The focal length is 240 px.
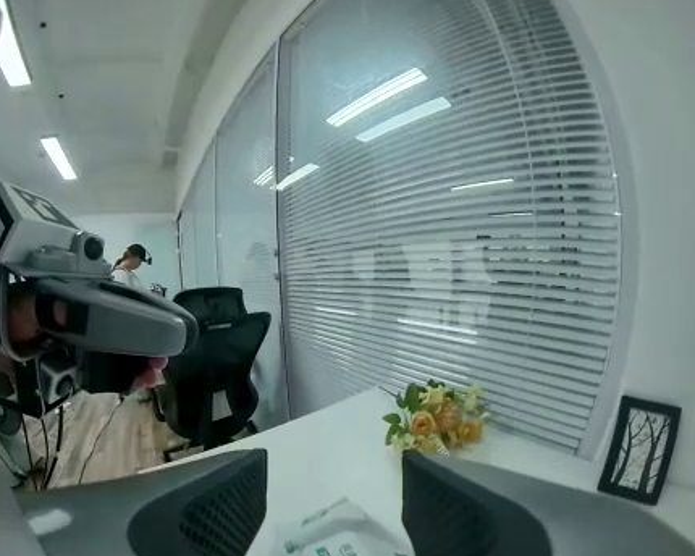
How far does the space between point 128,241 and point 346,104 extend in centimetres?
483.2

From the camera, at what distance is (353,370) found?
2.582ft

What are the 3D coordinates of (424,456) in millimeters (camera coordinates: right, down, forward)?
(33, 71, 81)

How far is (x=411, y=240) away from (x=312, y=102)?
75.0cm

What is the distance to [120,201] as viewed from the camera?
3.470 meters

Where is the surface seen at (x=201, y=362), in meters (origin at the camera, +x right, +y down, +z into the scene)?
(-0.644, 0.352, 0.923)

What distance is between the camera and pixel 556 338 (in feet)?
1.265

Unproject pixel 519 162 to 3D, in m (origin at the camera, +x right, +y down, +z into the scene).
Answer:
(0.346, -0.247, 0.443)

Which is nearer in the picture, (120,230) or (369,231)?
(369,231)

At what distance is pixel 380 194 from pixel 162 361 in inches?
26.70

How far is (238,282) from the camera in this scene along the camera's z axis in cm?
158.0

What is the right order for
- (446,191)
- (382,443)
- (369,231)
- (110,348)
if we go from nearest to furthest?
(110,348) < (382,443) < (446,191) < (369,231)

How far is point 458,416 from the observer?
361 millimetres

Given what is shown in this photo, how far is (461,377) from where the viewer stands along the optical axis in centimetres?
51.8

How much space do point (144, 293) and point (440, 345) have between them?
0.582 m

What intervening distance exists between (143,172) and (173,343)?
5.499 m

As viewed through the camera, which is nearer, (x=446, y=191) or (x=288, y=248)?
(x=446, y=191)

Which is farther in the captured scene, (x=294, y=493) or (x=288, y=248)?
(x=288, y=248)

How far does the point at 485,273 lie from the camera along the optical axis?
498 millimetres

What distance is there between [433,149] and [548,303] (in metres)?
0.432

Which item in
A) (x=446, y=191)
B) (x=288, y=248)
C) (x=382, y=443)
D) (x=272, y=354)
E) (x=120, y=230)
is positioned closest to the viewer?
(x=382, y=443)

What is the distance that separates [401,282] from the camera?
2.150 ft

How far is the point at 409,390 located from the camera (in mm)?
392
